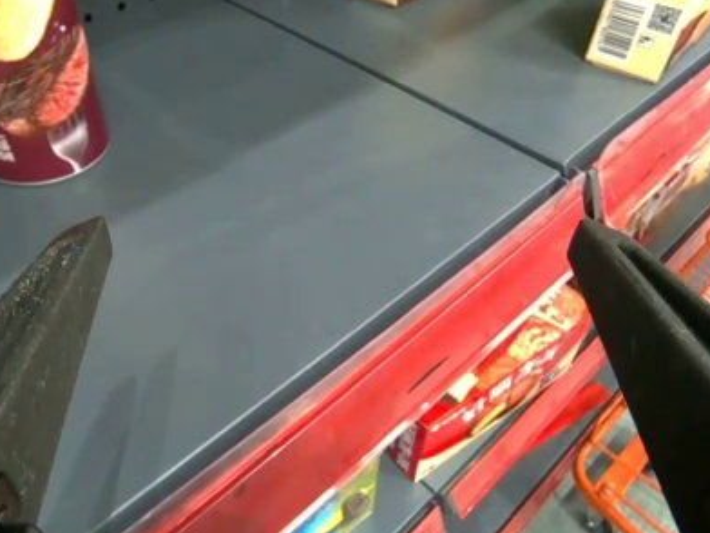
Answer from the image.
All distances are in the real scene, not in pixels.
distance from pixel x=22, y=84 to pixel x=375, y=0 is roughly 29.2 centimetres
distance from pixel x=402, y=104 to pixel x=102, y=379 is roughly 24.8 centimetres
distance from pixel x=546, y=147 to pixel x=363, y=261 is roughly 14.3 centimetres
